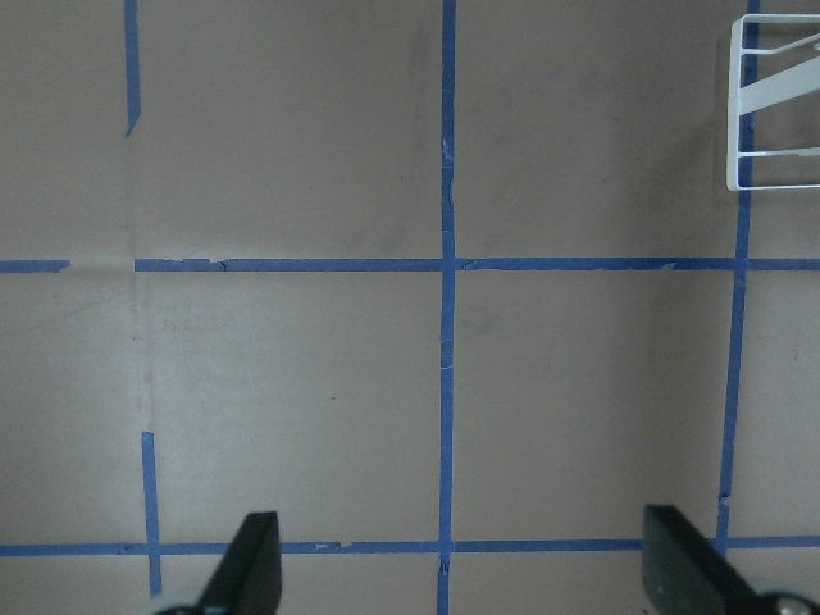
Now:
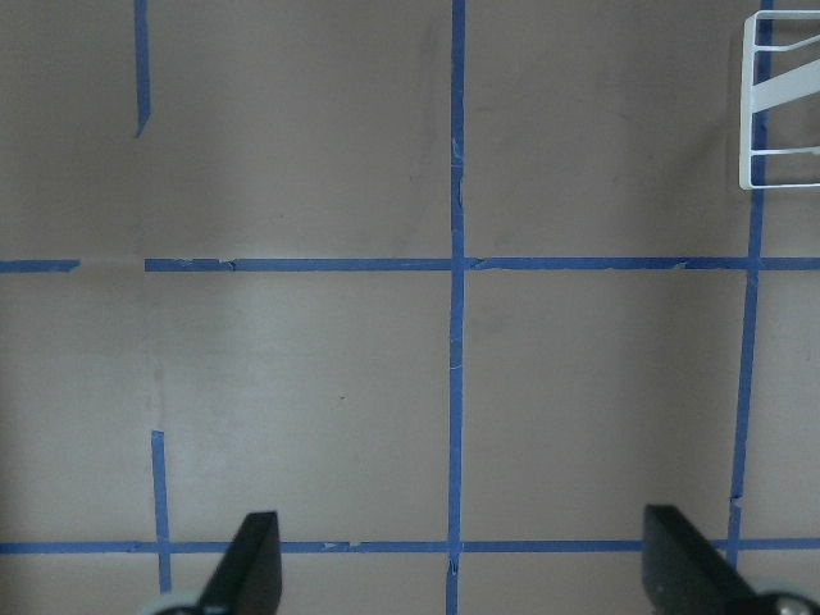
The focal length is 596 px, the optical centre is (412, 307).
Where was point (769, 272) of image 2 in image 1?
[756, 272]
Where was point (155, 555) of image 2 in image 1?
[145, 556]
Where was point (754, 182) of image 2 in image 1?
[740, 183]
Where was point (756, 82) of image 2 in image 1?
[743, 85]
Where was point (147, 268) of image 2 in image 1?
[137, 268]
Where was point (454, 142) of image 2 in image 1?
[444, 143]
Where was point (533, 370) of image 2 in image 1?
[524, 371]
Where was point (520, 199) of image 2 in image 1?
[511, 200]
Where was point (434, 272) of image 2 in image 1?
[425, 272]
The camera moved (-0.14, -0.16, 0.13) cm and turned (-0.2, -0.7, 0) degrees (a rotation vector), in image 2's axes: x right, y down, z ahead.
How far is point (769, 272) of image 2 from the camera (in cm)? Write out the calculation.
Match in image 1: (756, 272)
Lens distortion: small
Without the rotation = (756, 272) rotated by (0.2, 0.7, 0) degrees = (766, 270)
Parallax in x = 766 - 769 = -3 px, too small to triangulate
Estimated depth ≈ 47.8 cm
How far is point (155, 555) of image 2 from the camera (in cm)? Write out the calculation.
Match in image 1: (145, 556)
Lens distortion: small
Without the rotation = (145, 556) rotated by (0.2, 0.7, 0) degrees = (154, 552)
Parallax in y = 552 - 555 = -3 px, too small to triangulate
Estimated depth ≈ 50.5 cm
